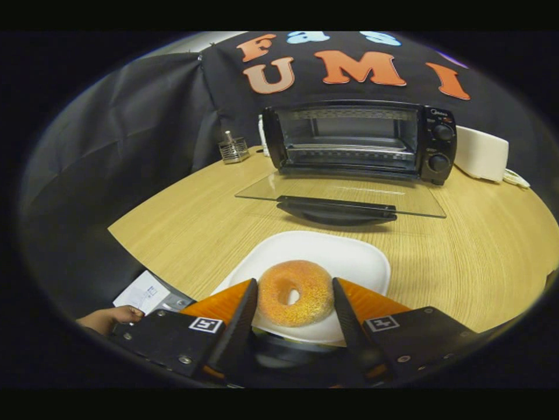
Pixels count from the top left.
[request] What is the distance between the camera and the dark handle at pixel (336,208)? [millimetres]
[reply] 238
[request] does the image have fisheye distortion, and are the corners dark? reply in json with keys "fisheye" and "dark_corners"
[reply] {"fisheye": true, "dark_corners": true}
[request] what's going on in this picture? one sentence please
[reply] a ring-shaped doughnut or bagel sits between two gripper jaws over a white plate, with an open toaster oven behind it on a wooden table.
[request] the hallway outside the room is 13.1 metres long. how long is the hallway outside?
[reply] the hallway is 13.1 metres long.
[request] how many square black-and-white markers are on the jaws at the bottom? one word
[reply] two
